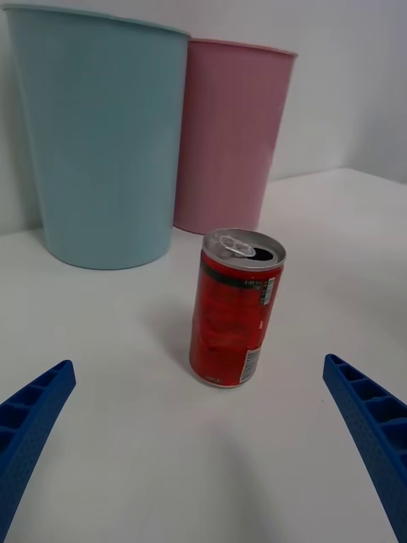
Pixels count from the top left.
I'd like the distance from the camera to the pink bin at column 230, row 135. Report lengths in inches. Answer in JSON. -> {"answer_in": 15.2}
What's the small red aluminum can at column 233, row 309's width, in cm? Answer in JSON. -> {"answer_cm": 4.9}
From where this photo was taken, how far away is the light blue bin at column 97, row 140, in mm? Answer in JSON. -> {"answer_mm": 289}
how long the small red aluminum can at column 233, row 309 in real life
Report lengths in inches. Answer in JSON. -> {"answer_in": 4.4}
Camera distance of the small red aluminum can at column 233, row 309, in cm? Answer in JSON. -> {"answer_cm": 20.0}
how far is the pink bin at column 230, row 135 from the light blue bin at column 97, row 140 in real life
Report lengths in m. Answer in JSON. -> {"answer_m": 0.164}
